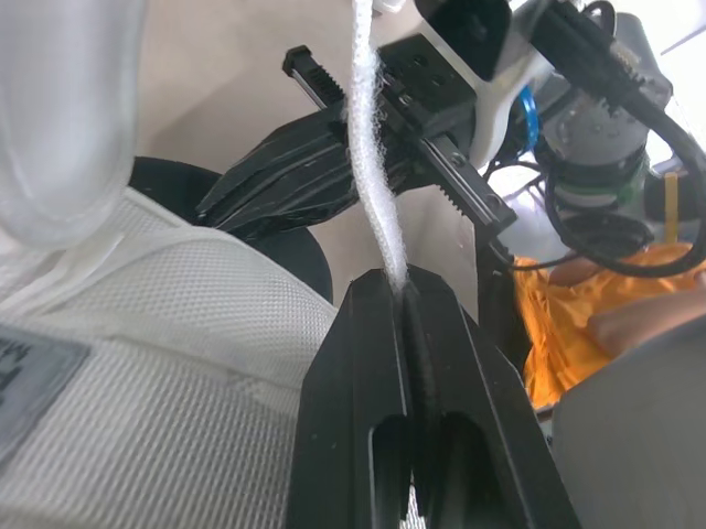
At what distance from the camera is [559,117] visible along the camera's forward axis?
207 millimetres

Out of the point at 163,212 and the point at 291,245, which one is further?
the point at 291,245

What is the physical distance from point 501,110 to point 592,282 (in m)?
0.82

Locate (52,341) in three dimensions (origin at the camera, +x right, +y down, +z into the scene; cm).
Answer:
(-4.8, 1.2, 6.9)

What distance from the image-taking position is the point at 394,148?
155mm

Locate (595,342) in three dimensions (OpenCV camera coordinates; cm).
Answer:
(46.0, 15.1, 81.8)

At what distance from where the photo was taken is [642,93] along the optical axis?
11.3 cm

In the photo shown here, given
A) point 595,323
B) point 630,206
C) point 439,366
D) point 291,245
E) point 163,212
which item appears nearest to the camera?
point 439,366

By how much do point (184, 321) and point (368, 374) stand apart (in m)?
0.04

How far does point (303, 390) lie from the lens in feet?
0.20

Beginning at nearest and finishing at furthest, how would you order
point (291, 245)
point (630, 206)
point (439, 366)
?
1. point (439, 366)
2. point (291, 245)
3. point (630, 206)

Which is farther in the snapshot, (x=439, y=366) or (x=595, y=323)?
(x=595, y=323)

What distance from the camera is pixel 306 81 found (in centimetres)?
19.0

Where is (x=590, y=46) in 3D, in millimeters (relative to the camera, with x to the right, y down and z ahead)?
(62, -56, 111)

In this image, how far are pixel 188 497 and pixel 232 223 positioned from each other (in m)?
0.09

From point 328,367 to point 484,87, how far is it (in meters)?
0.12

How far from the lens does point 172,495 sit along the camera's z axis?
0.06 metres

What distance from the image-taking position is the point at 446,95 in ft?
0.48

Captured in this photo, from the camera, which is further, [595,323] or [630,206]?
[595,323]

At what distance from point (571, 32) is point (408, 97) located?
0.167ft

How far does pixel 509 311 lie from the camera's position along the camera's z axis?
86.8 centimetres

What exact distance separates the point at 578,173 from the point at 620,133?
3.2 cm

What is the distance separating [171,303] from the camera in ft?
0.28
